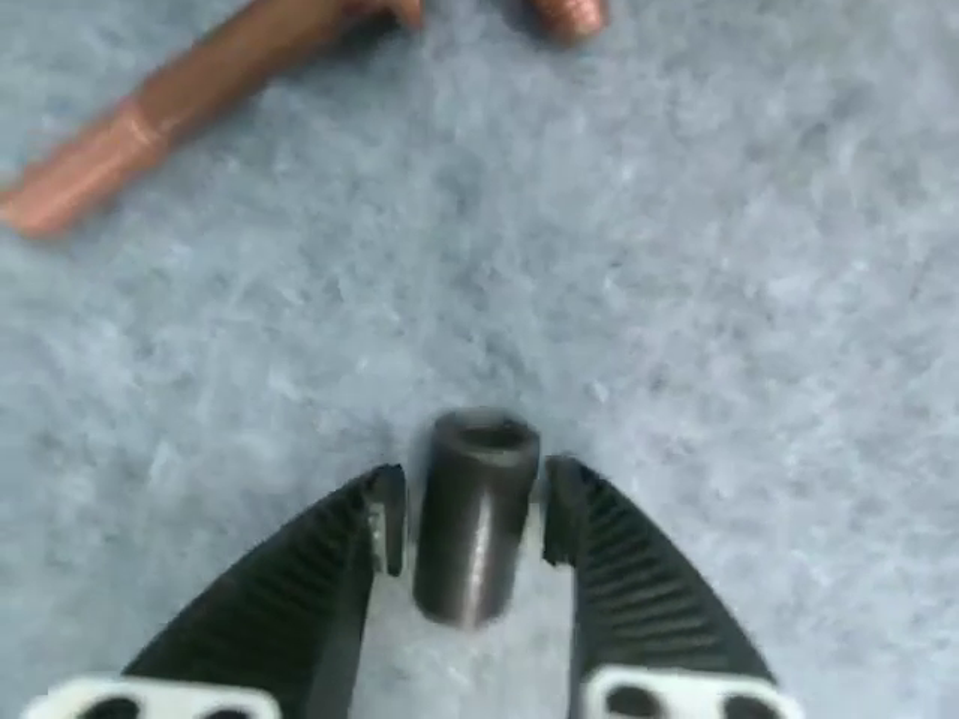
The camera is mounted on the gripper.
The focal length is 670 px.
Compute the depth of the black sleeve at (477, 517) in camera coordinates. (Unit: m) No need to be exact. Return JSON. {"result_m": 0.11}
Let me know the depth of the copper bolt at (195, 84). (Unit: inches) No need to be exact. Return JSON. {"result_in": 3}
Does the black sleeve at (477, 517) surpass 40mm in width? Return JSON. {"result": false}
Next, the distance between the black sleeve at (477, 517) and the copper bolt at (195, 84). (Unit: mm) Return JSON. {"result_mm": 73}
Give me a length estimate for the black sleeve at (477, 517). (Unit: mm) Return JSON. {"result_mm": 37}
